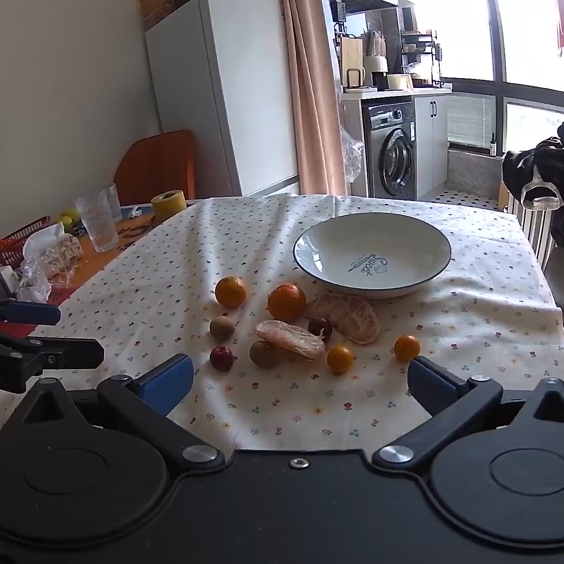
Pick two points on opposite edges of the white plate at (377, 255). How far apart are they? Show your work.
Actual size ≈ 20.5 cm
Edge pixels: (294, 255), (450, 255)
Size in the image = 450 - 294 = 156 px
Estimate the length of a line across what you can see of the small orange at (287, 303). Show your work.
Actual size ≈ 4.2 cm
Edge pixels: (273, 289), (300, 316)
Size in the image = √((300 - 273)² + (316 - 289)²) = 38 px
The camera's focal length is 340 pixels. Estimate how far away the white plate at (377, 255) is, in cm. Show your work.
Distance from the camera = focal length · actual size / size in the image = 340 · 20.5 / 156 = 44.7 cm
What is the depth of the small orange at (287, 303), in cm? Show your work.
Distance from the camera = focal length · actual size / size in the image = 340 · 4.2 / 38 = 37.6 cm
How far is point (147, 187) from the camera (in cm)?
134.2
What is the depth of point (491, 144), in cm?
237.9
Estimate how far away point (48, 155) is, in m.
1.073
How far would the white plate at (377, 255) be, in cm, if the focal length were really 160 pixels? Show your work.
Distance from the camera = focal length · actual size / size in the image = 160 · 20.5 / 156 = 21.0 cm
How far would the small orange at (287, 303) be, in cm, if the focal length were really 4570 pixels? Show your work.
Distance from the camera = focal length · actual size / size in the image = 4570 · 4.2 / 38 = 505.1 cm
